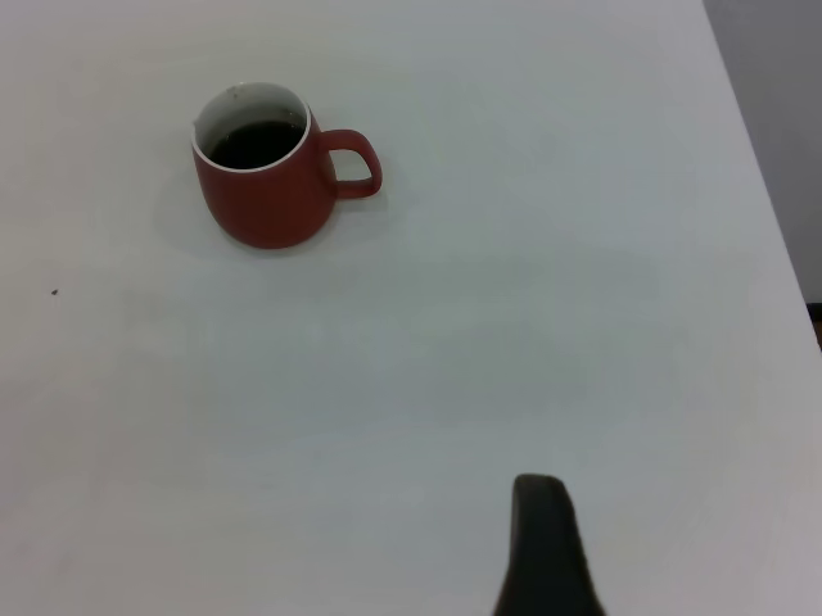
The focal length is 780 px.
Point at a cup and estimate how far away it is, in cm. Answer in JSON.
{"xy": [272, 205], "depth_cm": 52.8}
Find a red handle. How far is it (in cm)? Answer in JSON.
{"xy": [332, 140], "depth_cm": 54.0}
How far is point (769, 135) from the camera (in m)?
0.919
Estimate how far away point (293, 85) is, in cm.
66.0
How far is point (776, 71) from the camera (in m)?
0.842
